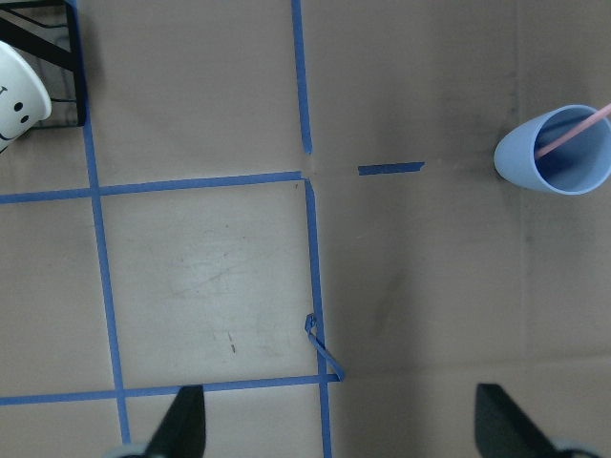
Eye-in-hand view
Question: How far must I push the gripper forward so the fingertips line up with the cup @ column 559, row 151?
A. 65.1 cm
B. 30.9 cm
C. 44.8 cm
Answer: B

Question: Side offset from my fingertips to the cup @ column 559, row 151?
A. 24.9 cm to the left
B. 24.9 cm to the right
Answer: B

Question: Tell me the up/down offset of the cup @ column 559, row 151 relative to the end effector's line of sight in the wrist image.
A. 10.8 cm up
B. 10.8 cm down
Answer: A

